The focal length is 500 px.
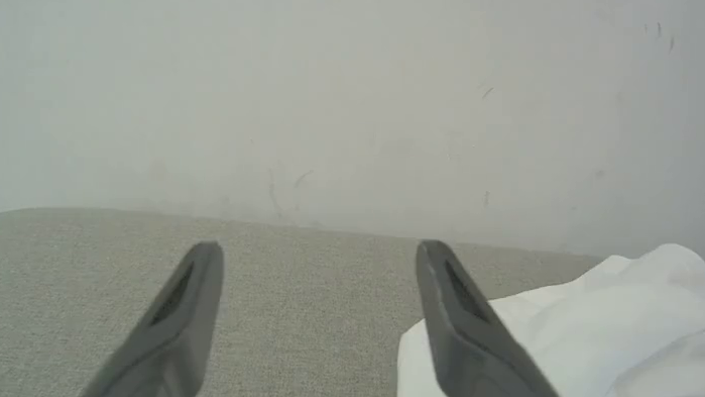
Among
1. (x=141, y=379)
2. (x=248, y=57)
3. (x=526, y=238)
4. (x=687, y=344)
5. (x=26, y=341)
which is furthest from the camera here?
(x=526, y=238)

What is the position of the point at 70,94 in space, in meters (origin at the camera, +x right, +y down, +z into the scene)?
(-0.333, -0.122, 0.566)

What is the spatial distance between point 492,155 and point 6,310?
19.47 inches

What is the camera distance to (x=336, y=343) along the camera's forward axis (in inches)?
12.49

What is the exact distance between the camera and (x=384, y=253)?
42.7cm

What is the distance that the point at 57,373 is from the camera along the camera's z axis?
0.282m

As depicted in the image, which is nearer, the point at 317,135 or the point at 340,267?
the point at 340,267

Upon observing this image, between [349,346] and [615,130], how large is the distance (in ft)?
1.421

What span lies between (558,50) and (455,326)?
52.4 cm

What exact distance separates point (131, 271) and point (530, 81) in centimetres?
44.3

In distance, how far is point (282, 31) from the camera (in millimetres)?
526

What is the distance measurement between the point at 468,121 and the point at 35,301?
45.3 cm

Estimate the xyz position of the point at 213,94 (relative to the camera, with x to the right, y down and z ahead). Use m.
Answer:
(-0.161, -0.119, 0.563)

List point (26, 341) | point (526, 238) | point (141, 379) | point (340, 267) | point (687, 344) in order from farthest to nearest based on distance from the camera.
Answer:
point (526, 238)
point (340, 267)
point (26, 341)
point (687, 344)
point (141, 379)

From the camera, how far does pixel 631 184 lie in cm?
60.3

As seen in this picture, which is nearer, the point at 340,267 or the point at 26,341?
the point at 26,341

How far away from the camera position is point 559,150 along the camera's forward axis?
1.917 feet

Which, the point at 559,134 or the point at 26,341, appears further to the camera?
the point at 559,134

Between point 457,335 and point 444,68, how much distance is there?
19.58 inches

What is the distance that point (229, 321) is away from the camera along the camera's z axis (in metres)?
0.333

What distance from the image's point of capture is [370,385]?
0.288 metres

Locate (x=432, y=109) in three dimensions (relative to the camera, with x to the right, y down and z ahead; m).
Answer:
(0.089, -0.101, 0.564)

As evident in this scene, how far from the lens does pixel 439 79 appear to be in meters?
0.547
